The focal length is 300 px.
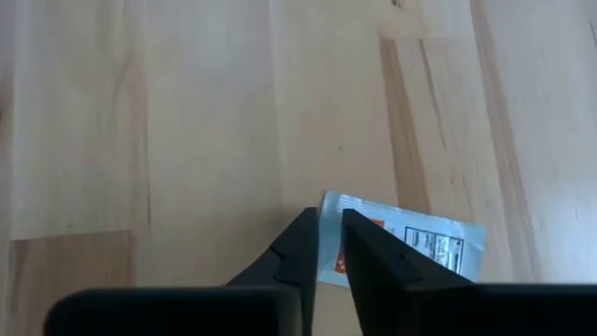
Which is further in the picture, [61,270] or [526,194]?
[526,194]

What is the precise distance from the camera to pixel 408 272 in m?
0.062

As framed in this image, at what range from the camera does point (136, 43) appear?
0.281 ft

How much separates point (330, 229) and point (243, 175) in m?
0.031

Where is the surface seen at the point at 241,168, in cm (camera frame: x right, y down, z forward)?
(-1.9, 0.0, 8.9)

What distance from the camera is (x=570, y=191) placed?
0.336 feet

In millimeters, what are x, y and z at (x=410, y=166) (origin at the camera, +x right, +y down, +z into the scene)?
(34, 0, 95)

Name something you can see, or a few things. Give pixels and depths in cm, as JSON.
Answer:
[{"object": "squarish white packet", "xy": [437, 245], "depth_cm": 9.4}]

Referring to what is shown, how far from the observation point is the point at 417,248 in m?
0.094

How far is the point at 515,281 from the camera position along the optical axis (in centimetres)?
9.7

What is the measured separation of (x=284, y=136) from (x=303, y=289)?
0.151 feet

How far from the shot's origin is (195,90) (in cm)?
8.8

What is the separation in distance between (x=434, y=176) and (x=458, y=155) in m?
0.011

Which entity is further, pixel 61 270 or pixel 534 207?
pixel 534 207

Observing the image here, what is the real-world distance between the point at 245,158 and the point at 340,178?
0.029 meters

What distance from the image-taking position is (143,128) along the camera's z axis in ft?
0.281

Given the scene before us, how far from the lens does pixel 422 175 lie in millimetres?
96
